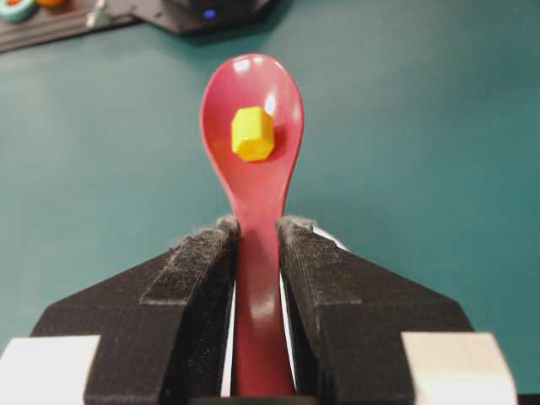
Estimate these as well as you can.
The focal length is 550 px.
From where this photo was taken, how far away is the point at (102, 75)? 24.3 inches.
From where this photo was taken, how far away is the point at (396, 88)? 21.6 inches.
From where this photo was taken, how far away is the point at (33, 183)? 21.6 inches.
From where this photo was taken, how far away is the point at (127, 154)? 21.7 inches.
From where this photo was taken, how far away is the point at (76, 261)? 19.4 inches.
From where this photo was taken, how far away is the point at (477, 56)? 21.9 inches.
